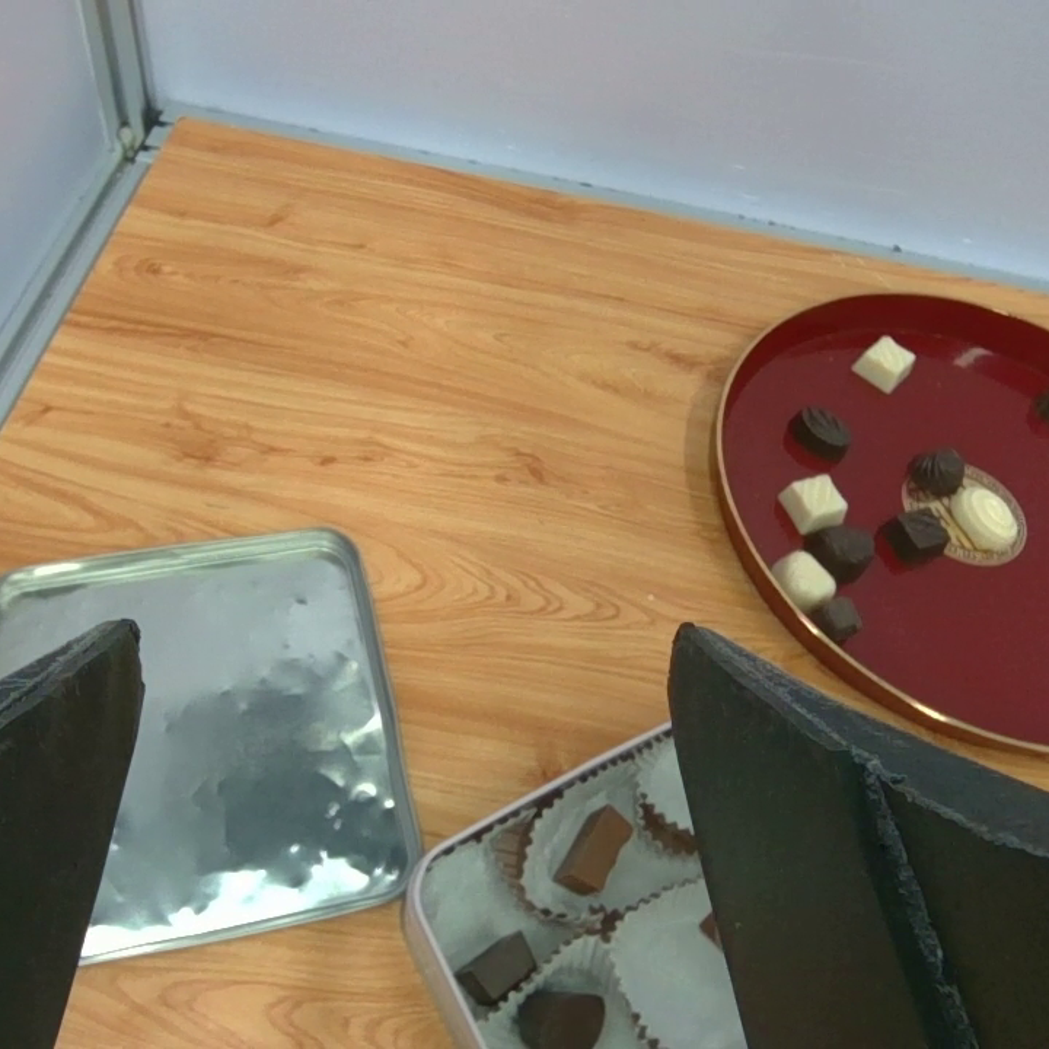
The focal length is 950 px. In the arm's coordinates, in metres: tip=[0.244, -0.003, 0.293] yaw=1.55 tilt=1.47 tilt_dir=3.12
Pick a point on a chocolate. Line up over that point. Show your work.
Chocolate: at (587, 864)
Where the gripper would land: (352, 968)
Error right in the image ≈ 0.094 m
Error up in the image ≈ 0.037 m
Image right, in the arm's axes = (cos(yaw), sin(yaw)) = (cos(1.55), sin(1.55)) = (0.021, 1.000)
Image up, in the arm's axes = (-sin(yaw), cos(yaw)) = (-1.000, 0.021)
Move = error right × image right + error up × image up = 0.094 × (0.021, 1.000) + 0.037 × (-1.000, 0.021) = (-0.035, 0.095) m
Goal = tip + move = (0.244, -0.003) + (-0.035, 0.095) = (0.209, 0.092) m
Distance to move = √((-0.035)² + 0.095²) = 0.101 m
Already lined up (within 0.02 m)? 0.101 ≥ 0.02, so no
